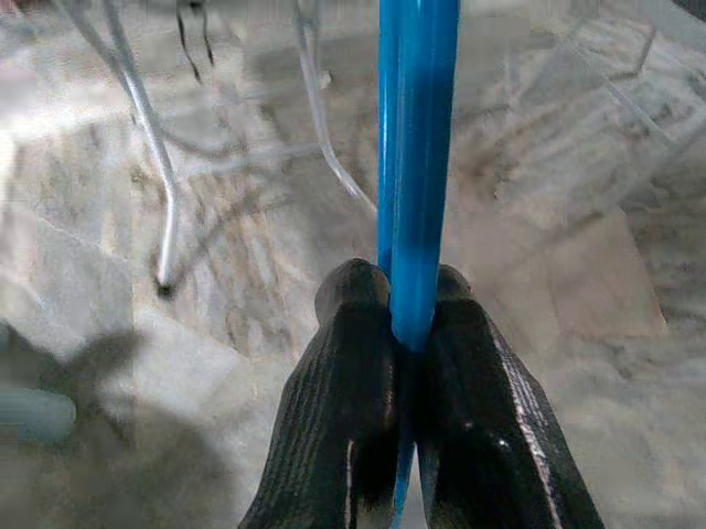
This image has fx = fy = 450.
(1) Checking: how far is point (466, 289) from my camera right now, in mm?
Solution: around 75 mm
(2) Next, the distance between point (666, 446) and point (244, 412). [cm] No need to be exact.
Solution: around 76 cm
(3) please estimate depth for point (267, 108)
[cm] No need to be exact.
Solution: around 124 cm
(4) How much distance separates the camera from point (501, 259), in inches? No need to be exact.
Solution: around 38 in
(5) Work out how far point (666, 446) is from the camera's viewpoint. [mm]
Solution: around 794 mm
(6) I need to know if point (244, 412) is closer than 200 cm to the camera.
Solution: yep
